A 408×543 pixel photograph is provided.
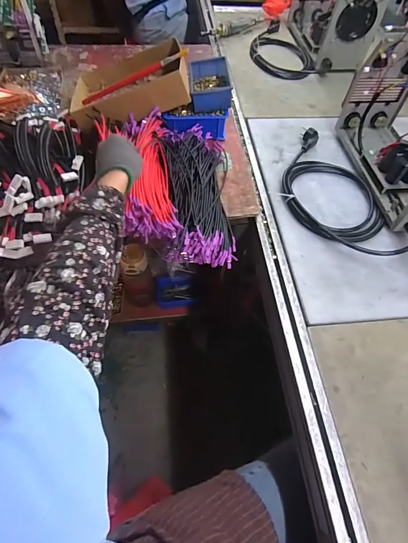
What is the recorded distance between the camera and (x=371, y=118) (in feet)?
2.76

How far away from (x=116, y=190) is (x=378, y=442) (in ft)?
1.66

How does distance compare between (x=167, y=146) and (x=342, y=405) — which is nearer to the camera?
(x=342, y=405)

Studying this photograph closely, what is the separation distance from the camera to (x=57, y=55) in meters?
0.97

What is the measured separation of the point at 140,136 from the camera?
0.68 meters

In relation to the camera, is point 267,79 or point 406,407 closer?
point 406,407

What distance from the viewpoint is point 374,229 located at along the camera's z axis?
686 millimetres

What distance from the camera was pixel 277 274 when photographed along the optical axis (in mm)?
613

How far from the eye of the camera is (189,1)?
1.58m

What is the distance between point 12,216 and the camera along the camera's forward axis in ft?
1.89

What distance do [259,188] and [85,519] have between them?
659 mm

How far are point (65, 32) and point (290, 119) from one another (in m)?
1.99

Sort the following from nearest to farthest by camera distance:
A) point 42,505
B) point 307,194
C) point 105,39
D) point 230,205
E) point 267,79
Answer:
point 42,505 → point 230,205 → point 307,194 → point 267,79 → point 105,39

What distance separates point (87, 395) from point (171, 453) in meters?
0.98

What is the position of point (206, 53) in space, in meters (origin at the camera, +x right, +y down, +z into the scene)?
(0.008, -0.716, 1.029)

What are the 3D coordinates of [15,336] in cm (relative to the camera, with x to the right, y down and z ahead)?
(-15.6, 5.3, 27.4)

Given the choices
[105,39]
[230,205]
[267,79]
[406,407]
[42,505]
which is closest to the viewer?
[42,505]

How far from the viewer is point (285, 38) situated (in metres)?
1.14

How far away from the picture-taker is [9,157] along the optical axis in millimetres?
616

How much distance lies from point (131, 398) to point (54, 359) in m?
1.21

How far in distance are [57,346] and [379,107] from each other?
936mm

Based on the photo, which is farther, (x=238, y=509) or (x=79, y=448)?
(x=238, y=509)

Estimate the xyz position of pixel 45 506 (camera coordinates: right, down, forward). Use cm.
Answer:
(-8.4, 12.4, 18.0)
